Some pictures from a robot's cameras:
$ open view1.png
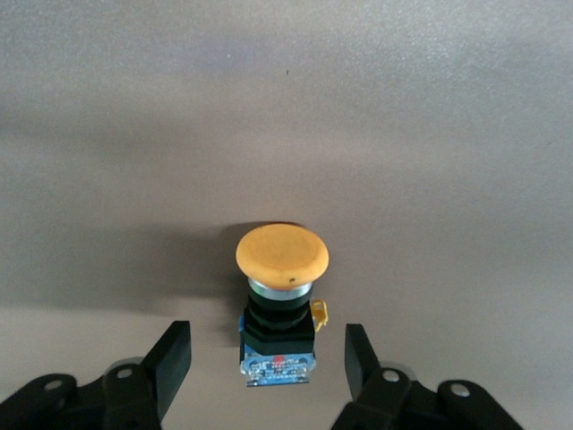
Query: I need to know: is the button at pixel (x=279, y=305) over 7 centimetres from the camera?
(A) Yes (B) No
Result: A
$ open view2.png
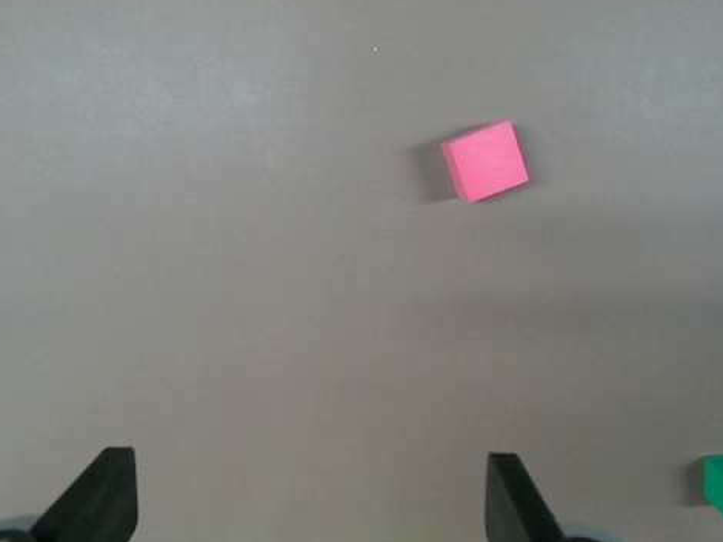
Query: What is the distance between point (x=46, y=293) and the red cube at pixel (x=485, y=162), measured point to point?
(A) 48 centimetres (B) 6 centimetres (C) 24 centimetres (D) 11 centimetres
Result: A
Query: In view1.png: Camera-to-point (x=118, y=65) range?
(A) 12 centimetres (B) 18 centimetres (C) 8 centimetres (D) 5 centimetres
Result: A
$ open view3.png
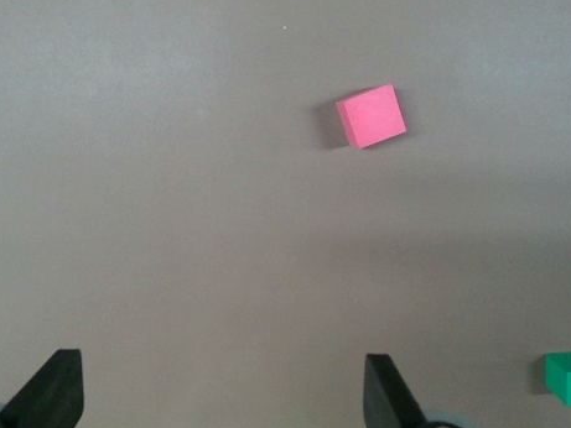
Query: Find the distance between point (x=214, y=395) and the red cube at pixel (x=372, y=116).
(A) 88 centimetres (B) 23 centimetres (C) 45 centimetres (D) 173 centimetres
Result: C
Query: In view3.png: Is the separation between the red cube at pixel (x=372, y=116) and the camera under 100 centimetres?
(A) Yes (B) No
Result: A
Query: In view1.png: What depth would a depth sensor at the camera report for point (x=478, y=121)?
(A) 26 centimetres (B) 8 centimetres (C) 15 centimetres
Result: C
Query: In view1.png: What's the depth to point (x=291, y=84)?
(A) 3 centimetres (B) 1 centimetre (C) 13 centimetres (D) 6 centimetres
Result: C
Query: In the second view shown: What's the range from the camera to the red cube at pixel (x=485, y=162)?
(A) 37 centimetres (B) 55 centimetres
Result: B
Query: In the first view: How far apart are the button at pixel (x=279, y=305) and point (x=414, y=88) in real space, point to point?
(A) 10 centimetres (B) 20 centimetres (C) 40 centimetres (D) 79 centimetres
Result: A
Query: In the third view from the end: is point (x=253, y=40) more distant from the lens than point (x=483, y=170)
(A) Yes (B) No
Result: B
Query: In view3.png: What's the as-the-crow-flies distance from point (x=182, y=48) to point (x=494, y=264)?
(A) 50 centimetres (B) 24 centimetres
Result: A
